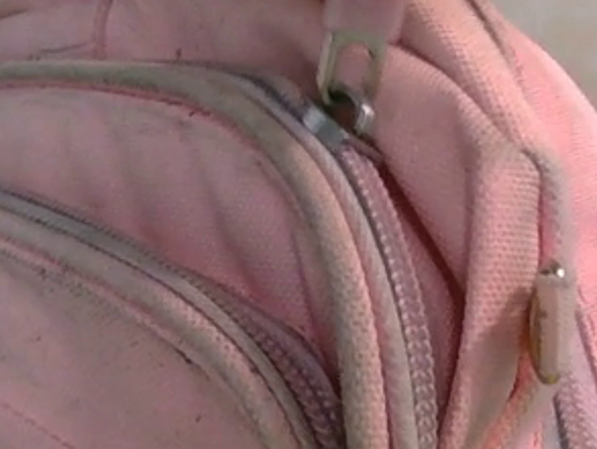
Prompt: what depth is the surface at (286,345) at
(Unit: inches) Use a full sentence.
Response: The z-distance from the camera to the surface at (286,345) is 4 in.

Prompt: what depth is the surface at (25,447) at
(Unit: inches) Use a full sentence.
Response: The z-distance from the camera to the surface at (25,447) is 5 in.

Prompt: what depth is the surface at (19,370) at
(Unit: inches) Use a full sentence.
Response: The z-distance from the camera to the surface at (19,370) is 5 in.

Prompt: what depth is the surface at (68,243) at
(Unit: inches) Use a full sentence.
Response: The z-distance from the camera to the surface at (68,243) is 5 in.

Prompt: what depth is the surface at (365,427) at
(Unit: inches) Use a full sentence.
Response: The z-distance from the camera to the surface at (365,427) is 3 in.

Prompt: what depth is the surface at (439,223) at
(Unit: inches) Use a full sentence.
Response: The z-distance from the camera to the surface at (439,223) is 4 in.

